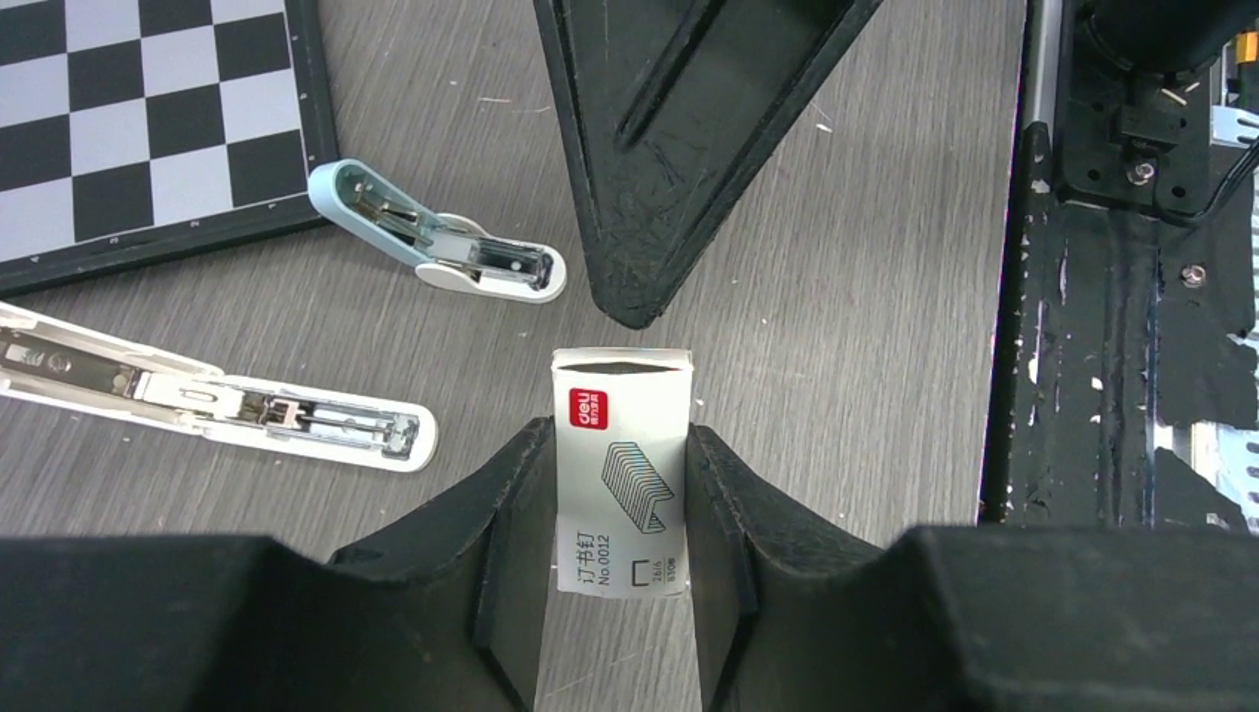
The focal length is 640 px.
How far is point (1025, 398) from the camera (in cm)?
29.1
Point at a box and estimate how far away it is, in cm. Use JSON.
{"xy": [622, 386], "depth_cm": 12.9}
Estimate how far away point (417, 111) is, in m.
0.330
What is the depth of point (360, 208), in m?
0.256
